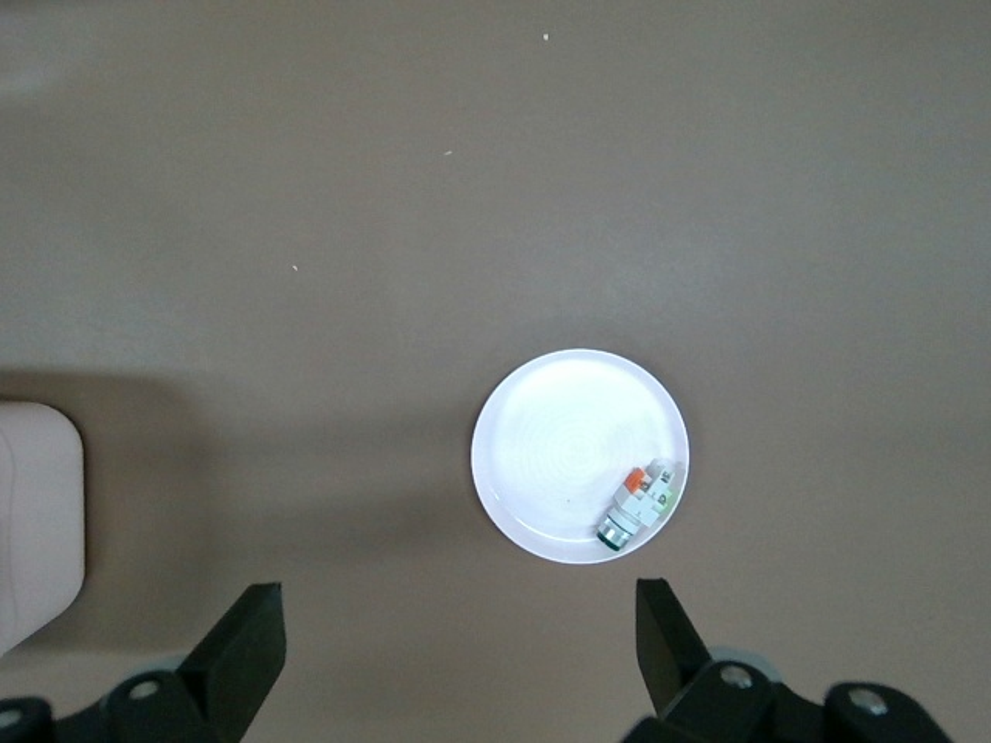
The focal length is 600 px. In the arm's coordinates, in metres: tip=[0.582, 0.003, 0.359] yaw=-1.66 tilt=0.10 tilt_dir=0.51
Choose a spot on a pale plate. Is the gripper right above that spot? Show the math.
Pale plate: at (579, 417)
Where the gripper would land: (505, 427)
Offset right in the picture ≈ 0.064 m
Offset up in the picture ≈ 0.009 m
Picture right, in the arm's axes = (cos(yaw), sin(yaw)) = (cos(-1.66), sin(-1.66)) = (-0.089, -0.996)
Picture up, in the arm's axes = (-sin(yaw), cos(yaw)) = (0.996, -0.089)
Move = offset right × picture right + offset up × picture up = 0.064 × (-0.089, -0.996) + 0.009 × (0.996, -0.089) = (0.003, -0.065) m
New position = tip + move = (0.582, 0.003) + (0.003, -0.065) = (0.585, -0.062) m
Length of the move = √(0.003² + (-0.065)²) = 0.065 m
Lined up (within 0.02 m)? 0.065 ≥ 0.02, so no
